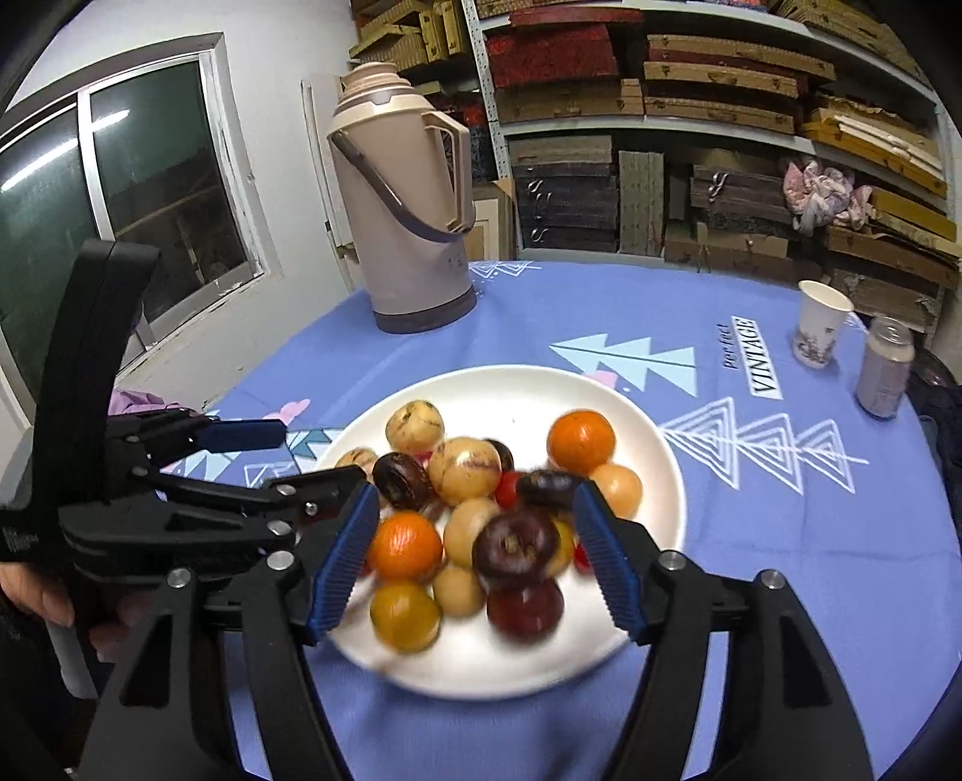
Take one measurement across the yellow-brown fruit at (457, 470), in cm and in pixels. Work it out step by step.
Real span ≈ 4.4 cm
Opposite edges: (429, 478), (499, 459)
Span in pixels = √((499 − 429)² + (478 − 459)²) = 73 px
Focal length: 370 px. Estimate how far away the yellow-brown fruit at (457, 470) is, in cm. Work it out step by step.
Distance = focal length × real span ÷ span in pixels = 370 × 4.4 ÷ 73 = 22.3 cm
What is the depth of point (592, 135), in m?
1.013
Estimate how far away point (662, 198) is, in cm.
103.6
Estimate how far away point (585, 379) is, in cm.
28.7
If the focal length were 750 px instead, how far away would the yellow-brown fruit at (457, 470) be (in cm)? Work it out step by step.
Distance = focal length × real span ÷ span in pixels = 750 × 4.4 ÷ 73 = 45.2 cm
